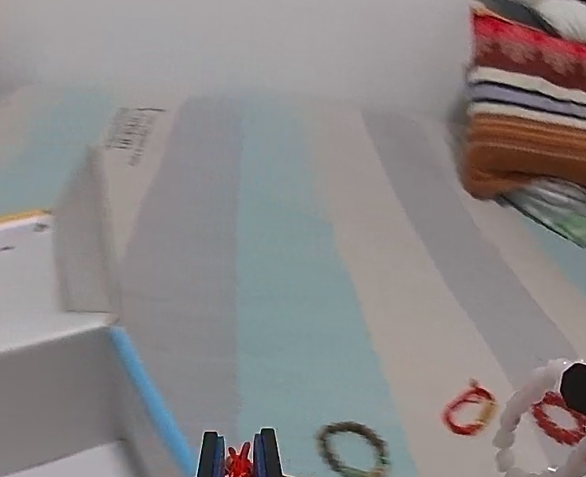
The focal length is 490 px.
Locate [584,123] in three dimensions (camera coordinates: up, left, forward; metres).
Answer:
(0.261, -0.596, 0.849)

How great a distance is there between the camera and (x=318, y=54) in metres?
1.203

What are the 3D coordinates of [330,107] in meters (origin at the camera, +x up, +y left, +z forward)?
(0.341, -0.099, 1.224)

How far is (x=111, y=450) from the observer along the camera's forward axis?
1.090 ft

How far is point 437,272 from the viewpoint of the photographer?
2.227 ft

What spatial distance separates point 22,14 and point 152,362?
1.078 m

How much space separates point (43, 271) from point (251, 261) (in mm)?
262

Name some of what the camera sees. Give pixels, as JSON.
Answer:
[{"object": "brown-green bead bracelet", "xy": [355, 449]}]

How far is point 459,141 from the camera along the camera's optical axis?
3.942 ft

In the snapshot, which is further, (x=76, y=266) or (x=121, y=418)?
(x=76, y=266)

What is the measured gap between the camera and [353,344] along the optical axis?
503mm

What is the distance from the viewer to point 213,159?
909mm

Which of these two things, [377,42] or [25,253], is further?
[377,42]

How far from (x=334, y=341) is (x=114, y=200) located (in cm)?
43.5

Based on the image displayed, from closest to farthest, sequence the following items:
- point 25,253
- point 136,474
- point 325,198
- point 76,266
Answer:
point 136,474 < point 76,266 < point 25,253 < point 325,198

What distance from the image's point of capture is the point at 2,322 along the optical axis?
0.442 metres

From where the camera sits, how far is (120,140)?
939mm

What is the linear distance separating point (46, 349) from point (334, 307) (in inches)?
13.91
